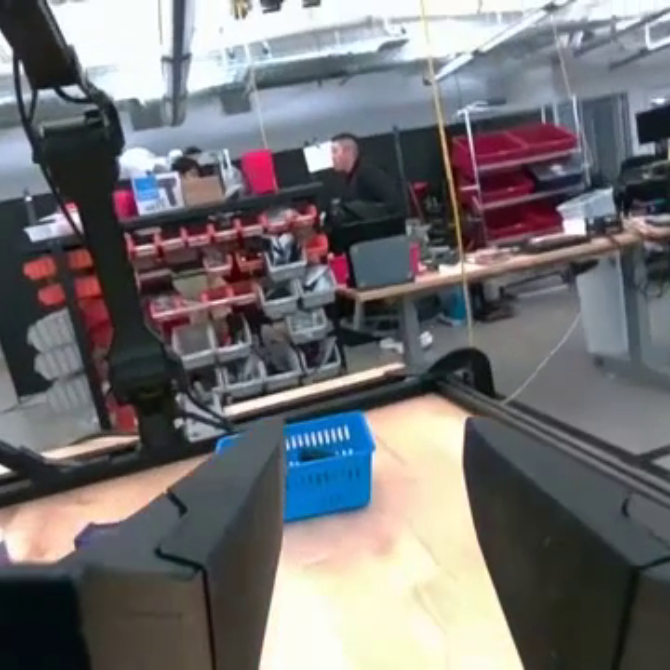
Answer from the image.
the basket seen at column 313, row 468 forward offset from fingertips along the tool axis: 14.2 in
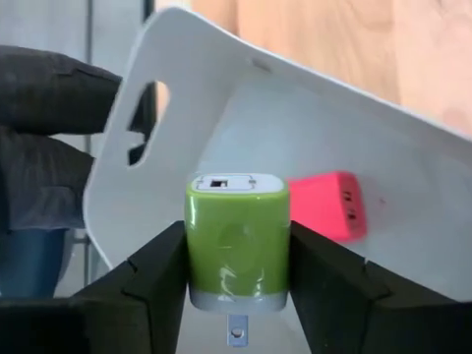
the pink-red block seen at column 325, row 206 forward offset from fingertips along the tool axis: 1.1 in
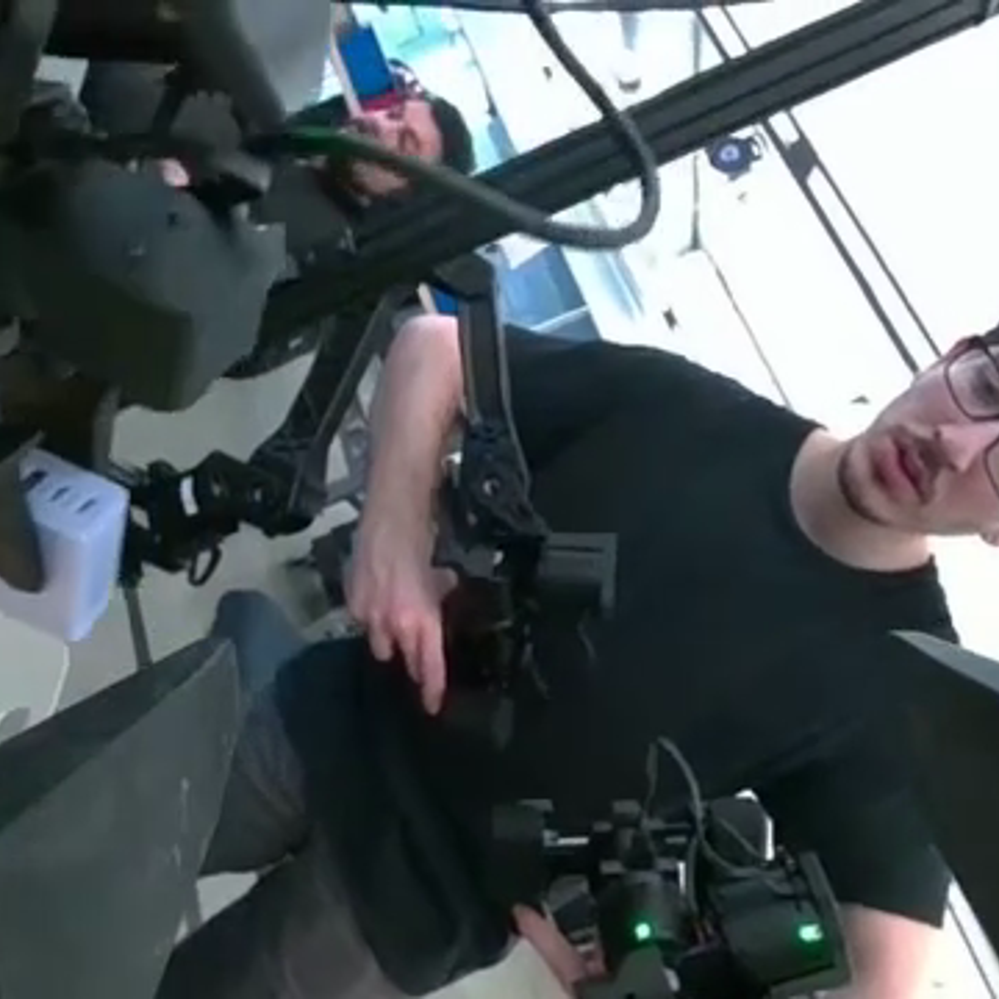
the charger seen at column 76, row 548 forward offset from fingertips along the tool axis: 6.3 in
